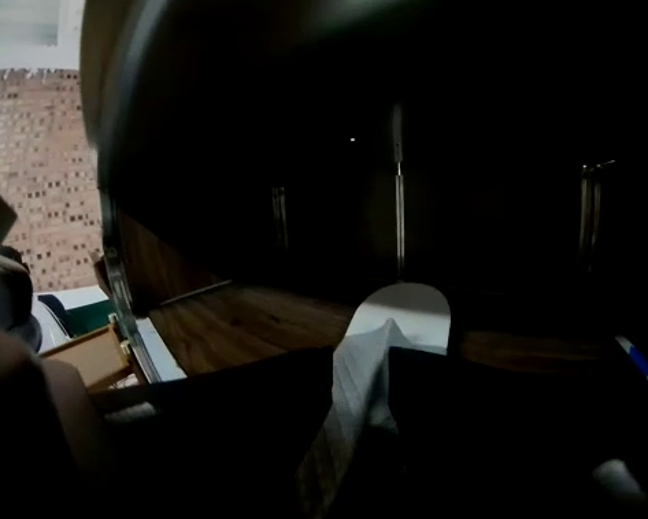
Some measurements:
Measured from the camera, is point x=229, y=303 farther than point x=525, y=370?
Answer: Yes
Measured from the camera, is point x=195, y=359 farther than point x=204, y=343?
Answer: No
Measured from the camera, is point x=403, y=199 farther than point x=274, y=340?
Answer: Yes
